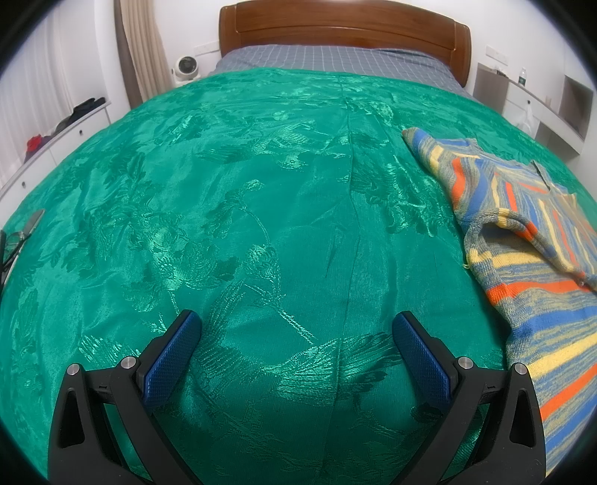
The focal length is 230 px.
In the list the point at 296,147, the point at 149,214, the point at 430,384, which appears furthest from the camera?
the point at 296,147

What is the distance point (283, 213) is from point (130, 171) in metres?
0.190

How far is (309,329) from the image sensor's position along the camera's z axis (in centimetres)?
9.3

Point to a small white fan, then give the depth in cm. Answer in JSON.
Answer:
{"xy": [185, 67], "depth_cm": 127.9}

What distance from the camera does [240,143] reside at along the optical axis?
205 millimetres

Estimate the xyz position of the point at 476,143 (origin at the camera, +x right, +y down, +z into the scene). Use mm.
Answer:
(259, -149, 225)

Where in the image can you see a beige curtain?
[139,49]

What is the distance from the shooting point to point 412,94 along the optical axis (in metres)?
0.453

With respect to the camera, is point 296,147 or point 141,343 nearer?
point 141,343

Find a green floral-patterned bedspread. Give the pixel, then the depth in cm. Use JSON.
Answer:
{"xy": [238, 208], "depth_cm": 14.0}

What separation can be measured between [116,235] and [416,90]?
786 mm

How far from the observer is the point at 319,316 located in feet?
0.314

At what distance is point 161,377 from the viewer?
61 millimetres

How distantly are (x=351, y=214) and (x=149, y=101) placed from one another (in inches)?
30.74

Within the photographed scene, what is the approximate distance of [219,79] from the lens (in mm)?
639

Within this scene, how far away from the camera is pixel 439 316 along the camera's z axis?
8.9cm

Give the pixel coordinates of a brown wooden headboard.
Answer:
(343, 33)

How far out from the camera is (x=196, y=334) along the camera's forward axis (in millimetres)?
91

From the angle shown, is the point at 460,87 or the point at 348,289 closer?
the point at 348,289

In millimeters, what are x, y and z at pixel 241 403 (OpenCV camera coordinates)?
(-21, 63, 75)

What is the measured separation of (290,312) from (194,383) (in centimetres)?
5.5
